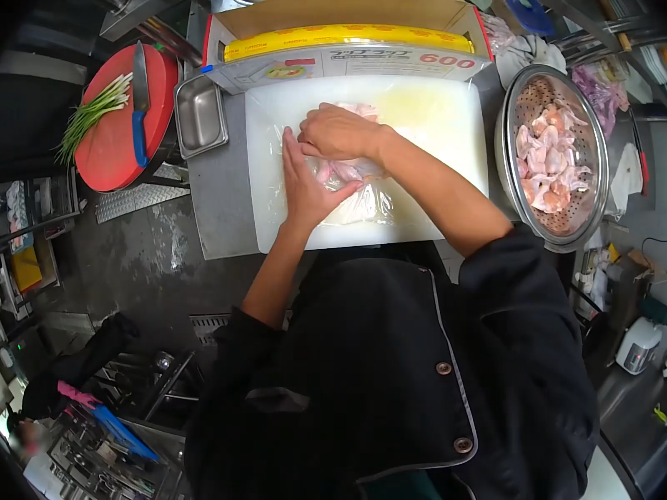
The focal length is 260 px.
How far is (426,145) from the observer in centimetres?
46.2

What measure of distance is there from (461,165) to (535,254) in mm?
333

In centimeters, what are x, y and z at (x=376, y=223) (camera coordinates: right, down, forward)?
(8.3, -5.0, 48.5)

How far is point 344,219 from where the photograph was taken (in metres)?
0.492

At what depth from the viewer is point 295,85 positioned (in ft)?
1.390

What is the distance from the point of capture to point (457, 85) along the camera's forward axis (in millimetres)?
413

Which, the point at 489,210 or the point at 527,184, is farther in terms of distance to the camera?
the point at 527,184

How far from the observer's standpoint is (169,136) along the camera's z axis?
1.525 feet

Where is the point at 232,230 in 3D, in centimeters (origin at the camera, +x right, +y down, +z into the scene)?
(-21.2, -4.1, 51.2)

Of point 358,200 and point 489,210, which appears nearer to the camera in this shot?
point 489,210

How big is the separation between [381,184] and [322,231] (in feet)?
0.476

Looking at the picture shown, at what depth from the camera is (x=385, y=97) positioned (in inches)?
17.10

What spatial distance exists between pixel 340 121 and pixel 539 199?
1.691 ft

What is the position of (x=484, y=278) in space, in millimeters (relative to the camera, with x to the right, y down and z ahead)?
(165, 31, 246)

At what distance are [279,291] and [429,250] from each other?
0.327m

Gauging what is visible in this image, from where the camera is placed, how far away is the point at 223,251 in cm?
52.7

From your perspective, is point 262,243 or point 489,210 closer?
point 489,210

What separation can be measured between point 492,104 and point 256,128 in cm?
53.4

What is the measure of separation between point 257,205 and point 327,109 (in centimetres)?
23.5

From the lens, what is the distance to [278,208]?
490mm

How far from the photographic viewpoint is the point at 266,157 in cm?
46.4
